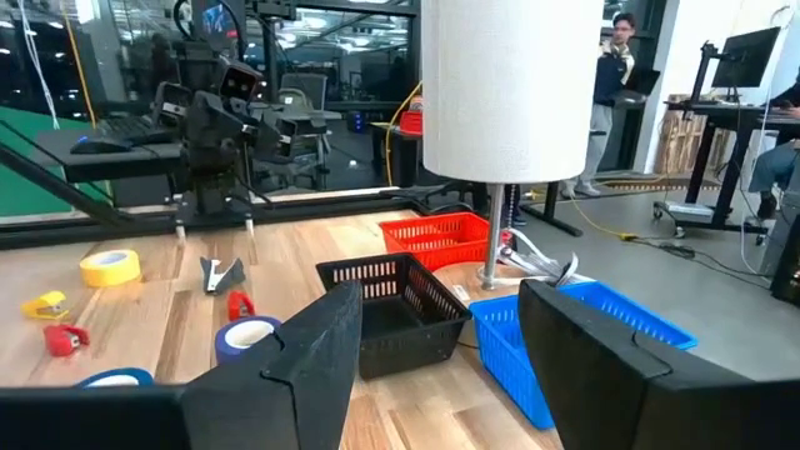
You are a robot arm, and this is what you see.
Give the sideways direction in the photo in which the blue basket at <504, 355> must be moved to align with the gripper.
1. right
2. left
2
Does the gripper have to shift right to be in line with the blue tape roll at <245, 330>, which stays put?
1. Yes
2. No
2
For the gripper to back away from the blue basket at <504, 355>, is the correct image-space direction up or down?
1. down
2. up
2
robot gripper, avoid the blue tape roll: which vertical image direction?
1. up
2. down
1
